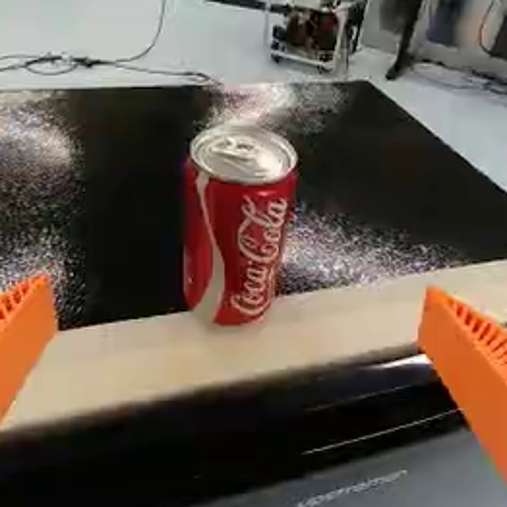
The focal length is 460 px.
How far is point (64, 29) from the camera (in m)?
3.022
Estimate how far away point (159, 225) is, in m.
0.358
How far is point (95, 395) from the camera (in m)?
0.234
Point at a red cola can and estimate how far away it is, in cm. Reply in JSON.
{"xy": [238, 167], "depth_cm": 22.7}
